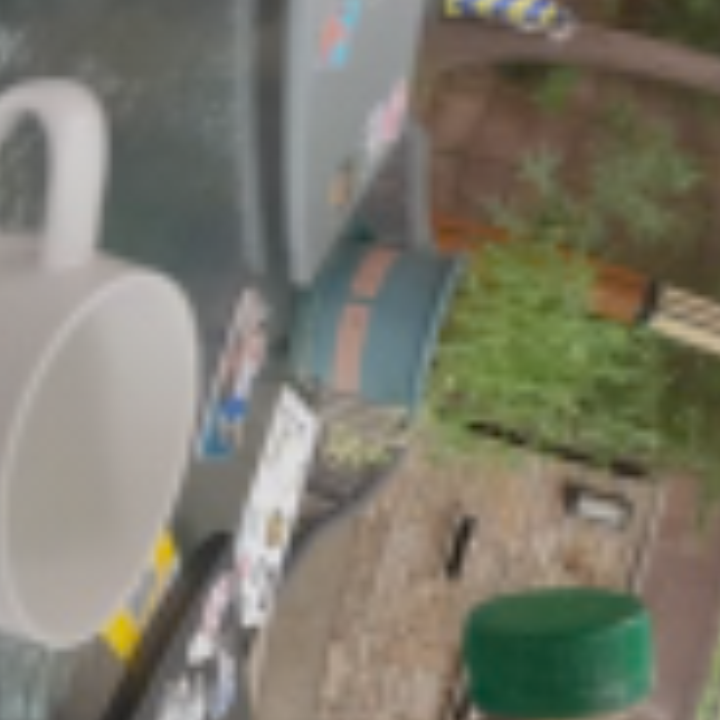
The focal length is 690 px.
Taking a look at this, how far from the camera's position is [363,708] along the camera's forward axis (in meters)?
3.016

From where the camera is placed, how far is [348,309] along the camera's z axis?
56.9 centimetres

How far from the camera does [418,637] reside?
3.037 m

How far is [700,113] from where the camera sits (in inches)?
113.19

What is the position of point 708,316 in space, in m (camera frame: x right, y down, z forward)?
(1.266, -0.202, 2.320)

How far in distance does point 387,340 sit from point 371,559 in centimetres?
275.3

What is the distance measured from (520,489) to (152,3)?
3.036m

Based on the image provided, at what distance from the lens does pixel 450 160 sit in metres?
3.140

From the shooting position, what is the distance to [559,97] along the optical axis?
3061mm

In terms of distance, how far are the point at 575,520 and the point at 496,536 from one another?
0.378 meters

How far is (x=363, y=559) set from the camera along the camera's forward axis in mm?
3150

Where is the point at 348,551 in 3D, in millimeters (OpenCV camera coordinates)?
(-73, 889, 3168)

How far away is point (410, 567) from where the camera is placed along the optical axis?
3.106 meters

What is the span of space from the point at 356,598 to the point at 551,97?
2.569 metres

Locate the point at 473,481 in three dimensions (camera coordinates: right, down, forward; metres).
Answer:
(0.525, 0.562, 3.133)

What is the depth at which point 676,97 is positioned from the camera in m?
2.907
